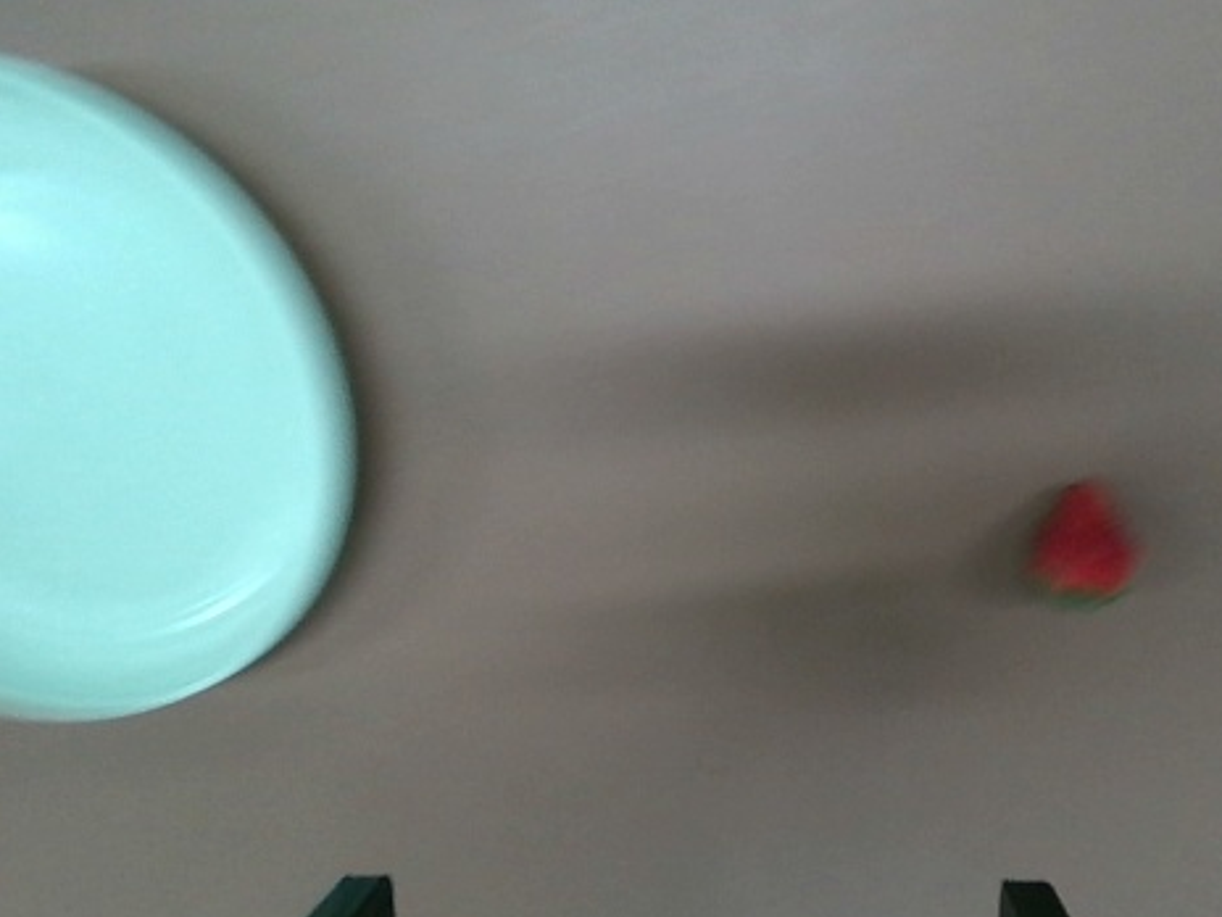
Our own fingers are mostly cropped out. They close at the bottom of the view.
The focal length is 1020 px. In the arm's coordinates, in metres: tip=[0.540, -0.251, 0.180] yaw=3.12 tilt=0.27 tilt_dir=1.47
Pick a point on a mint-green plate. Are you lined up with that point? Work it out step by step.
Mint-green plate: at (132, 409)
Going straight down, the gripper lands at: (743, 512)
Offset right in the picture ≈ -0.193 m
Offset up in the picture ≈ 0.038 m
Picture right, in the arm's axes = (cos(yaw), sin(yaw)) = (cos(3.12), sin(3.12)) = (-1.000, 0.022)
Picture up, in the arm's axes = (-sin(yaw), cos(yaw)) = (-0.022, -1.000)
Move = offset right × picture right + offset up × picture up = -0.193 × (-1.000, 0.022) + 0.038 × (-0.022, -1.000) = (0.192, -0.042) m
New position = tip + move = (0.540, -0.251) + (0.192, -0.042) = (0.732, -0.293) m
Length of the move = √(0.192² + (-0.042)²) = 0.197 m
Lined up (within 0.02 m)? 0.197 ≥ 0.02, so no
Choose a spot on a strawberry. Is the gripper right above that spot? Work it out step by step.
Strawberry: at (1081, 562)
Going straight down, the gripper lands at: (743, 512)
Offset right in the picture ≈ 0.104 m
Offset up in the picture ≈ -0.010 m
Picture right, in the arm's axes = (cos(yaw), sin(yaw)) = (cos(3.12), sin(3.12)) = (-1.000, 0.022)
Picture up, in the arm's axes = (-sin(yaw), cos(yaw)) = (-0.022, -1.000)
Move = offset right × picture right + offset up × picture up = 0.104 × (-1.000, 0.022) + (-0.010) × (-0.022, -1.000) = (-0.104, 0.012) m
New position = tip + move = (0.540, -0.251) + (-0.104, 0.012) = (0.436, -0.239) m
Length of the move = √((-0.104)² + 0.012²) = 0.105 m
Lined up (within 0.02 m)? 0.105 ≥ 0.02, so no
